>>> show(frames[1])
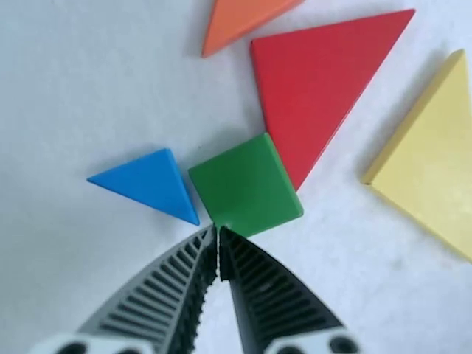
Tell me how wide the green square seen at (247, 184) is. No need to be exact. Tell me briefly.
3 centimetres wide.

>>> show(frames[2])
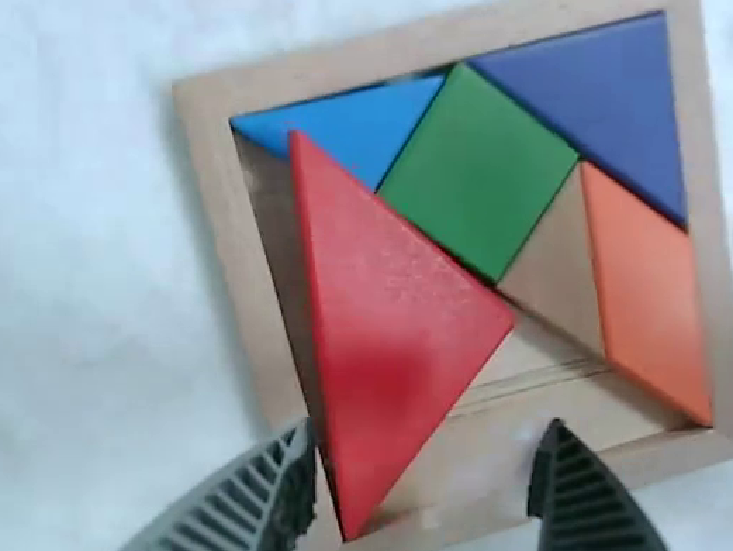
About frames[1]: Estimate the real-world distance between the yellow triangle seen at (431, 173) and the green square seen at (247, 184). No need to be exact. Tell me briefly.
Best guess: 7 centimetres.

